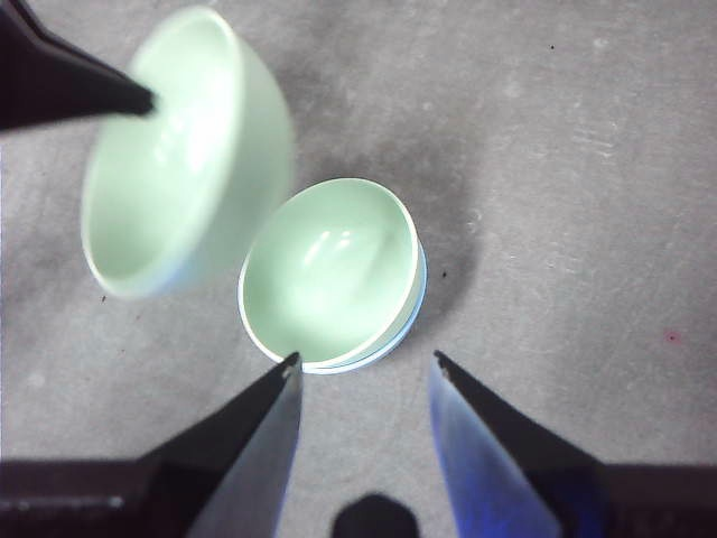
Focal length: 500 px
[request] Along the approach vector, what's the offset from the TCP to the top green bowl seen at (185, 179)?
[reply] 0.190 m
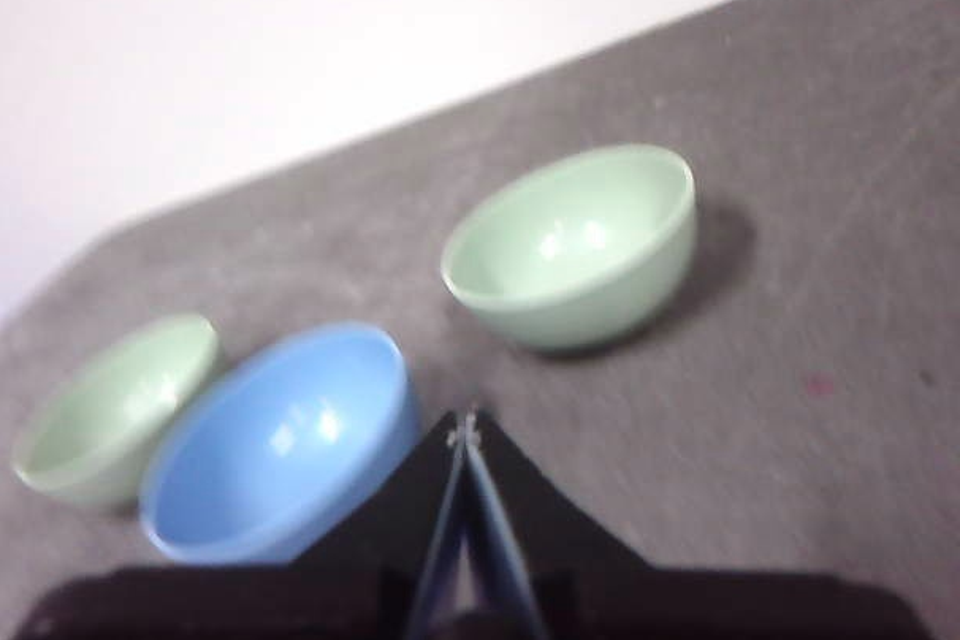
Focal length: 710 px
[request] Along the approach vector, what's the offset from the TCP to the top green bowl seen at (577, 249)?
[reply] 0.298 m
